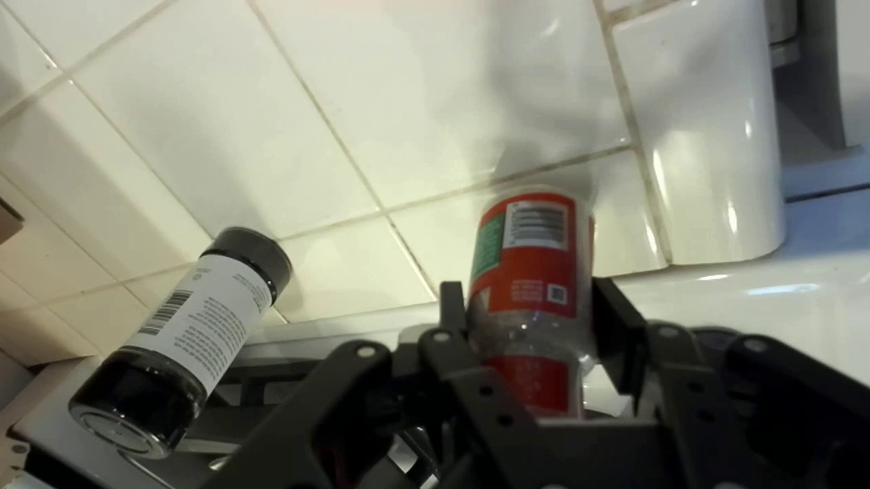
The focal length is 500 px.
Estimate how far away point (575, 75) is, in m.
0.17
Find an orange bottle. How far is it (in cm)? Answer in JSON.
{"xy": [527, 272], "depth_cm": 14.6}
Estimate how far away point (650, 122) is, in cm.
17.5
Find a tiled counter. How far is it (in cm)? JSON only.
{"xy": [326, 197], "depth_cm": 23.8}
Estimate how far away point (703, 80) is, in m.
0.16
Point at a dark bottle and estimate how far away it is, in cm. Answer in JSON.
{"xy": [180, 333], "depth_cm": 21.8}
